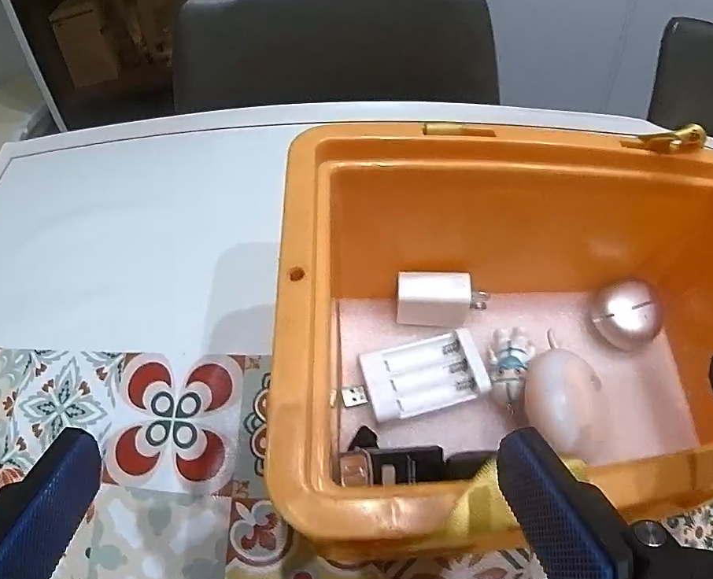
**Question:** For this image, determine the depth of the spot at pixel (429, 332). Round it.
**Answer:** I'd say 0.32 meters.

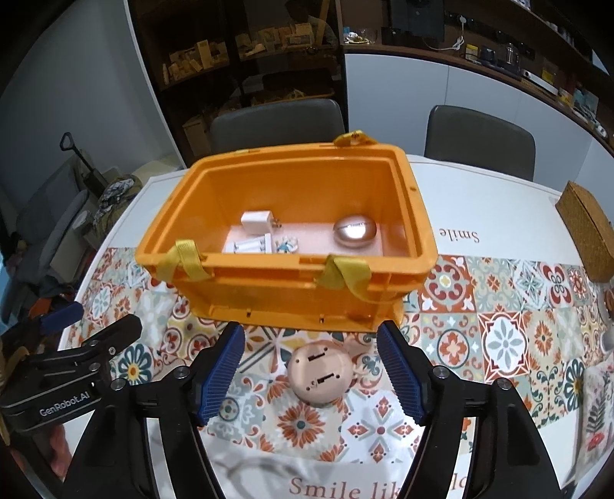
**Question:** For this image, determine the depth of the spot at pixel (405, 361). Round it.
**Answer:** I'd say 0.08 meters.

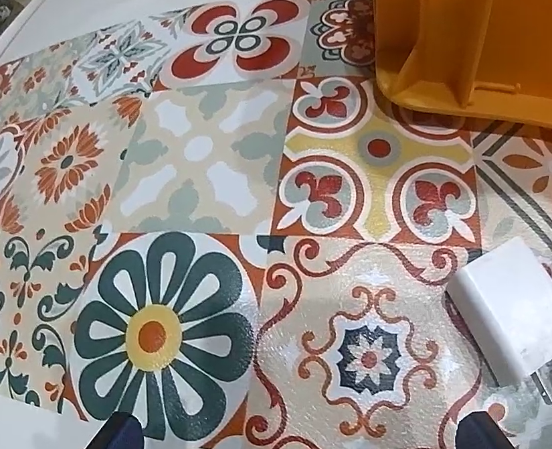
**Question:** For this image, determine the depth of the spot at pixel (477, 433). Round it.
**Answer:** I'd say 0.09 meters.

